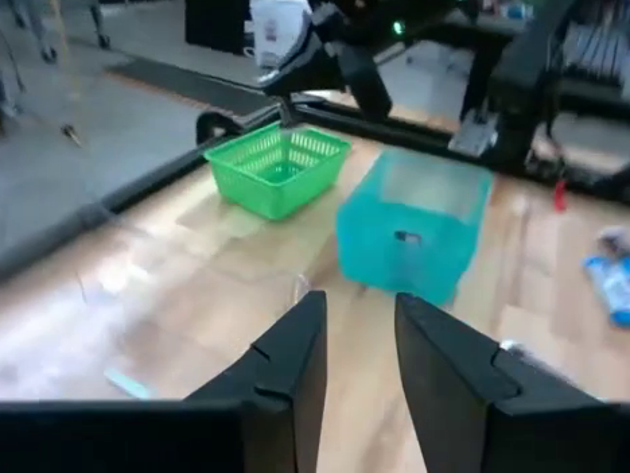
Grasp planning: width of the teal bin at 409,216? A rough figure will do.

about 13 cm

From where this photo was taken, how far away is the teal bin at 409,216? A rough figure will do.

about 53 cm

